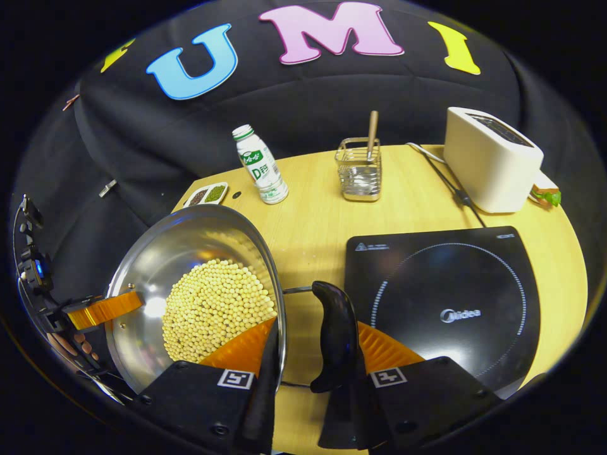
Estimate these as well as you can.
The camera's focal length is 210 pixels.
1. Need the closer of the spot at pixel (208,98) and the spot at pixel (377,252) to the camera.
the spot at pixel (377,252)
2. Roughly how far is the spot at pixel (275,232) from the spot at pixel (377,252) in the actual scene? In centimeters, please. Roughly is fine.
21 cm
3. What's the z-distance of the spot at pixel (337,357) from the camera? In centimeters, please. Roughly is fine.
8 cm
4. How far is the spot at pixel (311,253) from me, looking through this camera? In centimeters, please. Roughly is fine.
34 cm
